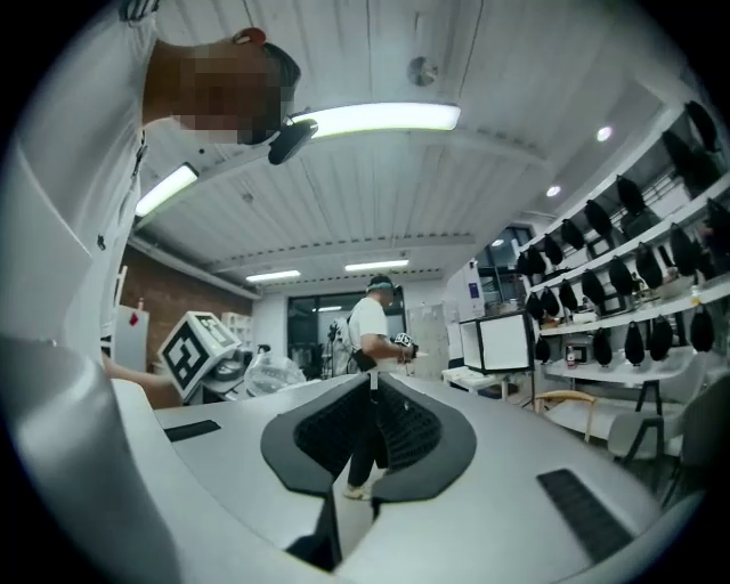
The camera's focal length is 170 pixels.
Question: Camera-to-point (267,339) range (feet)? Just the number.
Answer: 14.2

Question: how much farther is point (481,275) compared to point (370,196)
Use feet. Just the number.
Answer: 9.5

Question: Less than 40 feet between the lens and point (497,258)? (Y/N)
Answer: Y

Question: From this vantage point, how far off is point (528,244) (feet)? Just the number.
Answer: 4.3

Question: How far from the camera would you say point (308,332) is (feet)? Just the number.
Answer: 15.2

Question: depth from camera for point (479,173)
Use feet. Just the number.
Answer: 5.3

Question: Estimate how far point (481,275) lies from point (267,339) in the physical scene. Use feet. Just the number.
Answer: 22.0

